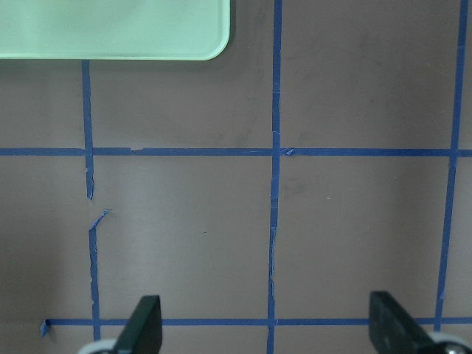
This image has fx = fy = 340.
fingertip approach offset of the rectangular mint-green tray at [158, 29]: 11.1 inches
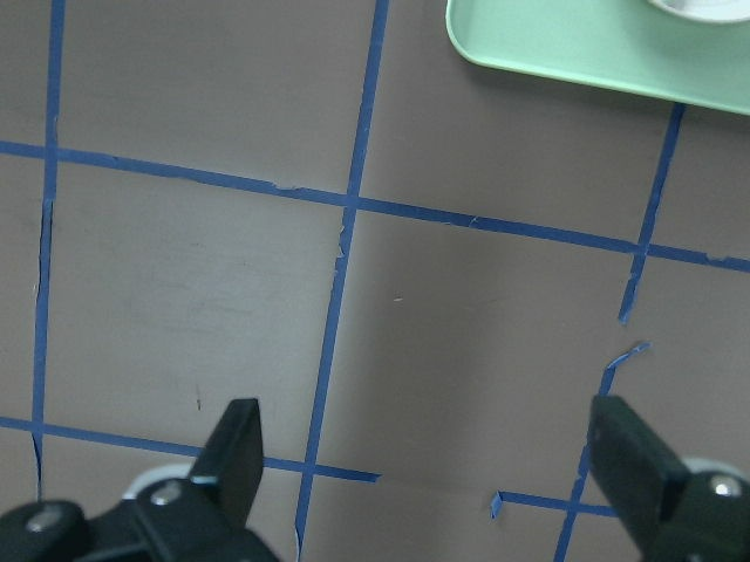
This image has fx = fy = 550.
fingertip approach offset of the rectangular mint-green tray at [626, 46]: 11.4 inches
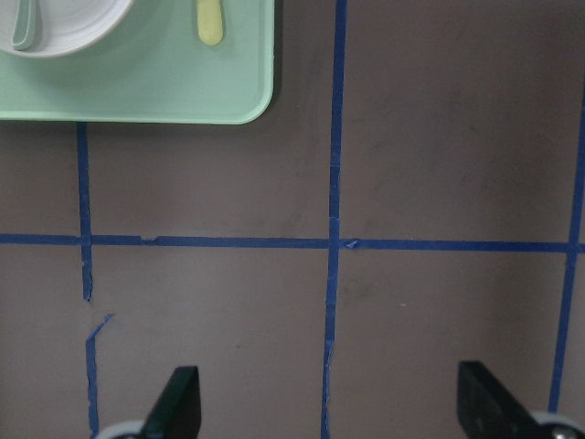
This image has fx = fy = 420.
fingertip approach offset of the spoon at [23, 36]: 9.4 inches
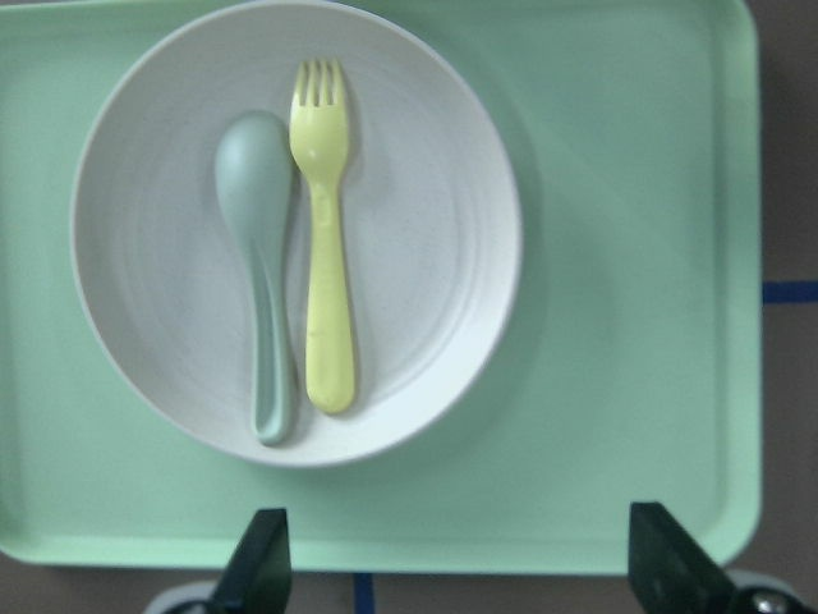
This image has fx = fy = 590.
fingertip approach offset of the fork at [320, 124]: 4.3 inches
